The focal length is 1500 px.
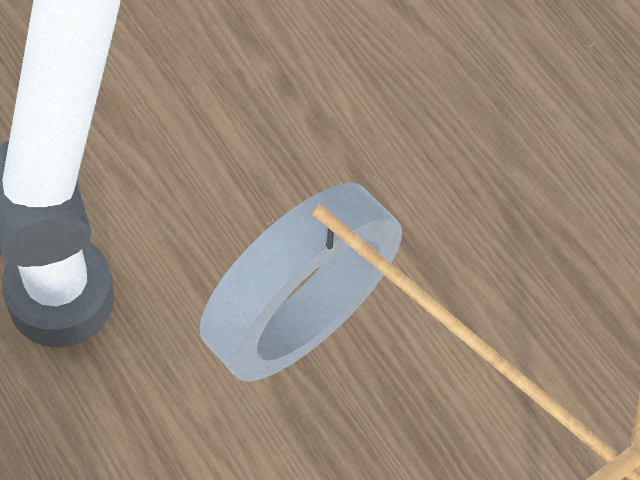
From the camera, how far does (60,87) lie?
742 millimetres

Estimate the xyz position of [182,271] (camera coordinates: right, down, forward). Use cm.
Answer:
(-9.1, 2.1, 99.3)

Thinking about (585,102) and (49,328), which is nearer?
(49,328)

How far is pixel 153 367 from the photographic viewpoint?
0.96m

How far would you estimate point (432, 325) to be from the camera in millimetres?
981

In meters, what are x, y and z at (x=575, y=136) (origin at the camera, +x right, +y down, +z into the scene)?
(0.179, -0.072, 1.053)

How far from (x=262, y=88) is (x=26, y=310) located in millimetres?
243

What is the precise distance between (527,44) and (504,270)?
0.610 ft

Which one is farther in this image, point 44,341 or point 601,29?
point 601,29

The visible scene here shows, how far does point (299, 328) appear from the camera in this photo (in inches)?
28.71

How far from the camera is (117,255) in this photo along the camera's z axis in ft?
3.27

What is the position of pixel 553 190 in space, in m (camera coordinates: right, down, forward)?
(0.160, -0.034, 1.032)

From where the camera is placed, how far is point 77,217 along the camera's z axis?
84.1cm

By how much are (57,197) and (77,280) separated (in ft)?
0.36

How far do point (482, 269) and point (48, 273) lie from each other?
289mm

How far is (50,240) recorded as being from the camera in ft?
2.79

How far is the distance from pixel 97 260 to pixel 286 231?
32.8 cm

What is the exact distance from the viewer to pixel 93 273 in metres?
0.95

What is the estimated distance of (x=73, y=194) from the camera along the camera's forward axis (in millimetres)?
850

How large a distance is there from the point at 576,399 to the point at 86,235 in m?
0.33

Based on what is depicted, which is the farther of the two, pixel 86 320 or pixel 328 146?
pixel 328 146
